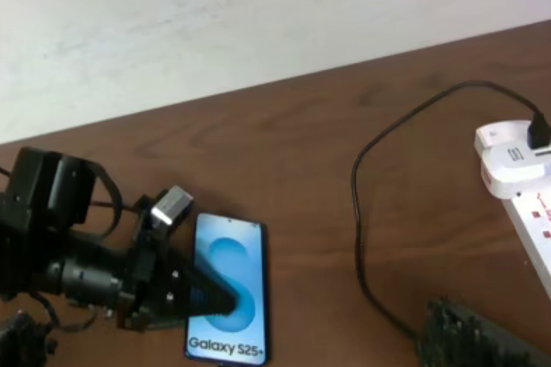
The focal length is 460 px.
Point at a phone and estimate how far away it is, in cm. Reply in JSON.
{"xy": [227, 338], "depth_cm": 40.8}
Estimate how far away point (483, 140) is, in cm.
46.1
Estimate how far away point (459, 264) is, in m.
0.414
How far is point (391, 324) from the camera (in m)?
0.398
